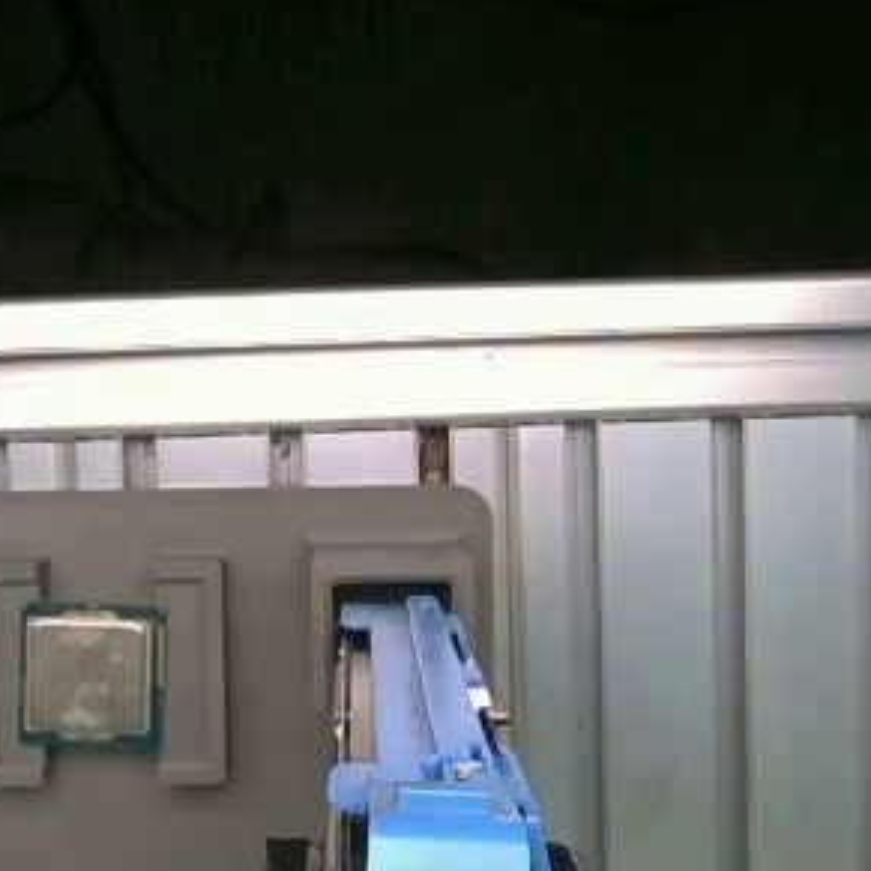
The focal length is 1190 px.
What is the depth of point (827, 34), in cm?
114.2
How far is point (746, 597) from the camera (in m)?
0.326
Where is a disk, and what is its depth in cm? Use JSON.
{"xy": [423, 731], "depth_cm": 17.5}
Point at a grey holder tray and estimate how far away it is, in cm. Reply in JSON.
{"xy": [270, 555], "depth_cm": 31.6}
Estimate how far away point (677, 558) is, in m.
0.326
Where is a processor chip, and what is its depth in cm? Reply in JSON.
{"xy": [88, 677], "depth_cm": 30.5}
